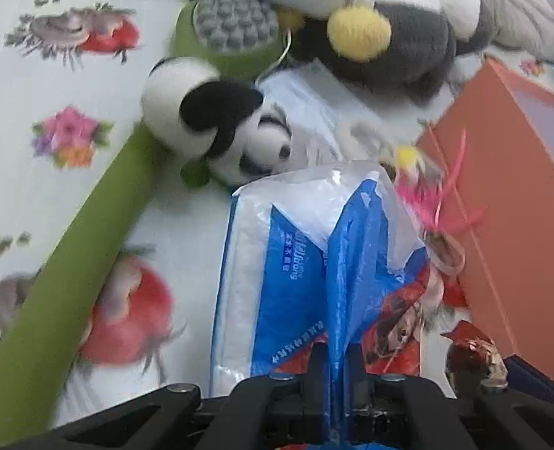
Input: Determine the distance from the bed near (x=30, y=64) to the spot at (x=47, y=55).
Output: 18 millimetres
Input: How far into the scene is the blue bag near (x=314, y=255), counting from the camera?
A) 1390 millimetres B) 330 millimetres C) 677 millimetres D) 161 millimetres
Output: D)
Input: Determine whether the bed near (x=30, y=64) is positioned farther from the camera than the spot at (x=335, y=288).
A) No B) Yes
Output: B)
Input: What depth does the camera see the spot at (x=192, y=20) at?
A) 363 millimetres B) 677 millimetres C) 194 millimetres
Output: A)
